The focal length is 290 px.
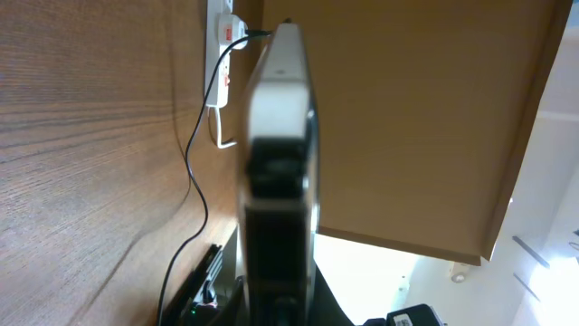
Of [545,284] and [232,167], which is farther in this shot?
[545,284]

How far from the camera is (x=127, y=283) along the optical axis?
35.3 cm

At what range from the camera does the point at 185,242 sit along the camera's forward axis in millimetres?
503

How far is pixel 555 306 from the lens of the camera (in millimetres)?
2062

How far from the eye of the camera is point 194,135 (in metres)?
0.481

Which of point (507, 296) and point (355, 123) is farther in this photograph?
point (507, 296)

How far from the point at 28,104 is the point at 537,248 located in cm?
309.2

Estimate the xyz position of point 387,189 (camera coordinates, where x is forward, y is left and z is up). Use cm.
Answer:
(87.3, -28.8, -7.7)

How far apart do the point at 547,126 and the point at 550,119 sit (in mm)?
52

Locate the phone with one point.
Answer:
[282, 91]

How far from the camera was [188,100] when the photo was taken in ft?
1.481

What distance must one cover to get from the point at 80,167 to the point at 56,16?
0.399 ft

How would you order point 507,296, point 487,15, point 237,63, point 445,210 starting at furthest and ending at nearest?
point 507,296 → point 445,210 → point 487,15 → point 237,63

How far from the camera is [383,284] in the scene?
99.73 inches

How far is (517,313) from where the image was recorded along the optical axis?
2.476 m

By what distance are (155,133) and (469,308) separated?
3085mm

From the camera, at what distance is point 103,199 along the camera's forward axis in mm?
295

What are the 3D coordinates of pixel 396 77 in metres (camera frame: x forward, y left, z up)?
(0.780, -0.282, 0.229)
